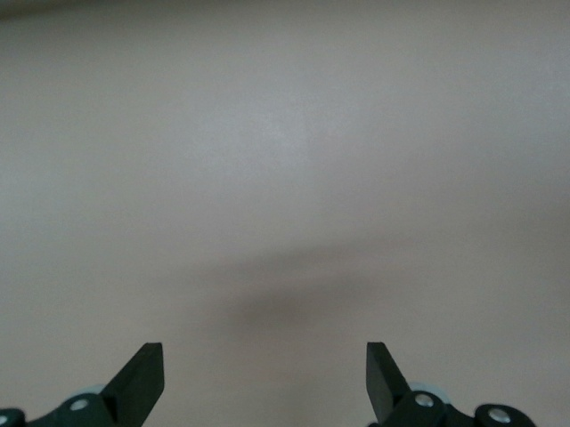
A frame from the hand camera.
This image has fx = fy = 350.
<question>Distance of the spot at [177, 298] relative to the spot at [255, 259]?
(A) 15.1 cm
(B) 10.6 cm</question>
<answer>(A)</answer>
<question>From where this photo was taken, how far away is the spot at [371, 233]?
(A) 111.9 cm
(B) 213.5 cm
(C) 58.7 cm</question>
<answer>(C)</answer>
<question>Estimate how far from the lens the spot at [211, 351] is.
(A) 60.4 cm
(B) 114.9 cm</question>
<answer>(A)</answer>
